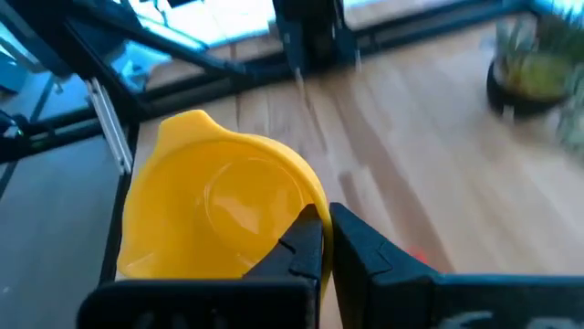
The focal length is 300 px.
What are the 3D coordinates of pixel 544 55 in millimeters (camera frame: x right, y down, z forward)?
(295, -132, 351)

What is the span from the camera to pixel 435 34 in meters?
0.529

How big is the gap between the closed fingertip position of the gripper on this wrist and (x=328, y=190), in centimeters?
29.2

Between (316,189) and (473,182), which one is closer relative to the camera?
(316,189)

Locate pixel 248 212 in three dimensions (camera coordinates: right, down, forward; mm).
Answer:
(-21, 20, 128)

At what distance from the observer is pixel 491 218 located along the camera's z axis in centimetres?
33.7

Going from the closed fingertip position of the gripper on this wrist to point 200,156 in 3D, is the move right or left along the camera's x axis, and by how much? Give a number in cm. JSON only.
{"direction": "left", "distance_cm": 4.8}

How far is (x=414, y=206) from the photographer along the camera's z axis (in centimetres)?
36.3

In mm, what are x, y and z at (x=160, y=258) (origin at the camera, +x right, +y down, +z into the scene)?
(-52, 35, 112)

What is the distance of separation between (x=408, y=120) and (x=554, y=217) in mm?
208

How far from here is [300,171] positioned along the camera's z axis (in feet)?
0.329

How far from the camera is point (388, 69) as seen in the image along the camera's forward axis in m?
0.506

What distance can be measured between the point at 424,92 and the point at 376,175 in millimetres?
170

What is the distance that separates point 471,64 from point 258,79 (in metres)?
0.357

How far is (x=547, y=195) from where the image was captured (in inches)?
13.35

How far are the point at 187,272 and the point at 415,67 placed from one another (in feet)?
1.631

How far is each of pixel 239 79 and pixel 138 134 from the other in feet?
0.697

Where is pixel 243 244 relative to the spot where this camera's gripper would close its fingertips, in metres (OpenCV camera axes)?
(-0.034, 0.016, 0.020)

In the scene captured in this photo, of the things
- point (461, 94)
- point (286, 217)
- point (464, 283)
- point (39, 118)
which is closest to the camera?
point (464, 283)

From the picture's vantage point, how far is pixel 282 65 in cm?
53.9

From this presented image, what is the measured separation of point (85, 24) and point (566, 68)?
24.04 inches

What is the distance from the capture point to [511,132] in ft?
1.295

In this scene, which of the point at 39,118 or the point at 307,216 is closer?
the point at 307,216

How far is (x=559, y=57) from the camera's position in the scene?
13.62 inches

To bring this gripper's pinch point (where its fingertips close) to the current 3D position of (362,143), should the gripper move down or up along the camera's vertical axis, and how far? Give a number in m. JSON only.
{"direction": "up", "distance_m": 0.051}

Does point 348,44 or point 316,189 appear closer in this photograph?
point 316,189

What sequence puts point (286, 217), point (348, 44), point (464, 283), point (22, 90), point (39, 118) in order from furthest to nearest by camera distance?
point (22, 90), point (39, 118), point (348, 44), point (286, 217), point (464, 283)
